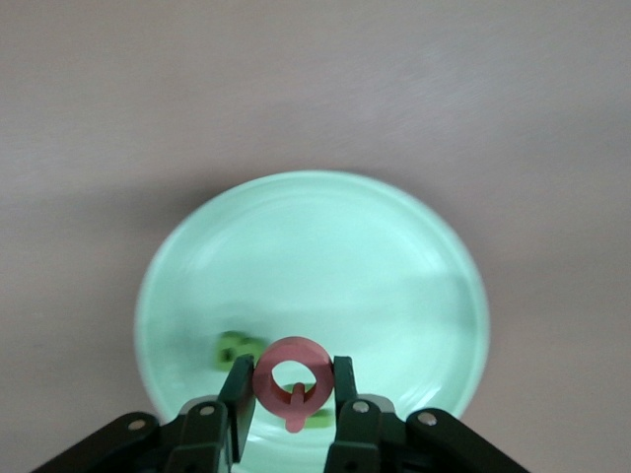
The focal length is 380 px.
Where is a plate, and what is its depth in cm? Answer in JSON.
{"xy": [331, 258], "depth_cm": 22.9}
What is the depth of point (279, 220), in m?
0.223
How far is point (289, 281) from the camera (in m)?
0.233
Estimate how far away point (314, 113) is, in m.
0.215
